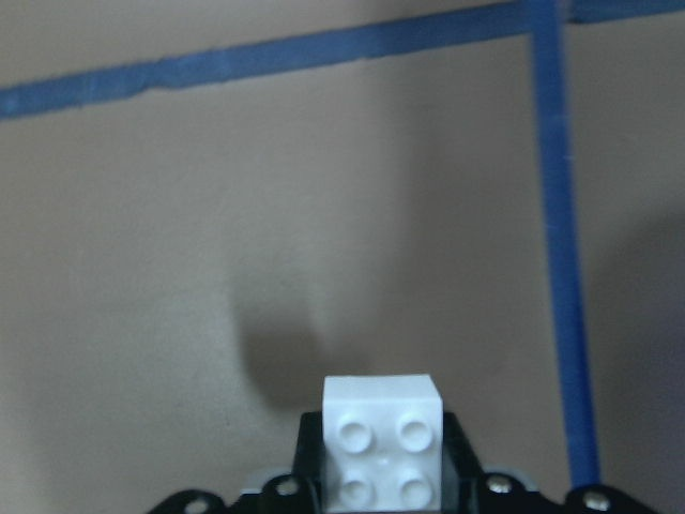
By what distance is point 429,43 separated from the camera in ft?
0.526

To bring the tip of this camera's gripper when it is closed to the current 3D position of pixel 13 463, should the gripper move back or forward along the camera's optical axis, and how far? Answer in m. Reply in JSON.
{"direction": "forward", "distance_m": 0.019}

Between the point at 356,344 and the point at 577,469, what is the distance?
9.0 centimetres

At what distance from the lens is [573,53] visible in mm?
160

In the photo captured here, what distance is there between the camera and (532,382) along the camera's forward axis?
0.565 feet

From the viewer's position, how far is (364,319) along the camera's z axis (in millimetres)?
172

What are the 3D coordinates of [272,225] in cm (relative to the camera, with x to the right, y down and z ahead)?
(-2.6, -1.1, 17.0)

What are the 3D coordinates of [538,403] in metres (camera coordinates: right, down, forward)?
(0.067, 0.051, 0.173)

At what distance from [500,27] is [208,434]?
17.1 centimetres

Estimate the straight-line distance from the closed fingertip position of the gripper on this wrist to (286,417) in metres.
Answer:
0.037

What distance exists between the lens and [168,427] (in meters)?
0.178

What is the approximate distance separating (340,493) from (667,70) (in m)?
0.164

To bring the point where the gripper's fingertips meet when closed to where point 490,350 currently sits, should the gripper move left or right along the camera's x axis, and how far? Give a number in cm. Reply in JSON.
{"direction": "right", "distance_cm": 3.8}

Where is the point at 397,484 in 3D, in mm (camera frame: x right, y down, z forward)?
(14, 64, 138)

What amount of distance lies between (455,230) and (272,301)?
0.067 meters

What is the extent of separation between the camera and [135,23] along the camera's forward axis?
0.160 m

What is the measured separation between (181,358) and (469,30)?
147 millimetres

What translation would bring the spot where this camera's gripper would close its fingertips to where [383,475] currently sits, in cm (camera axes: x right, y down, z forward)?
(-0.2, 0.3, -2.2)

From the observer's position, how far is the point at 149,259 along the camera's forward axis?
0.172 metres

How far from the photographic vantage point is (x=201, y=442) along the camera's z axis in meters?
0.178

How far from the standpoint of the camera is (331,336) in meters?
0.173

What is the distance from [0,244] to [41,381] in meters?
0.050
